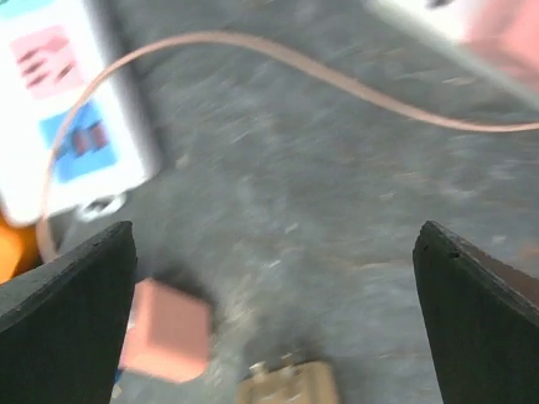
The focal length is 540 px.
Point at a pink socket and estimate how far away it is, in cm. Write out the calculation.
Pixel: (165, 355)
Endpoints: (161, 376), (178, 293)
Size in pixels = √((178 − 161)² + (376 − 293)²) = 85 px
Physical size ≈ 4.3 cm
Depth = focal length × physical size ÷ size in pixels = 540 × 4.3 ÷ 85 = 27.3 cm
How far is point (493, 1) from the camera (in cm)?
25.4
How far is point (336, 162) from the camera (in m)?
0.307
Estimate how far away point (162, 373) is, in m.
0.276
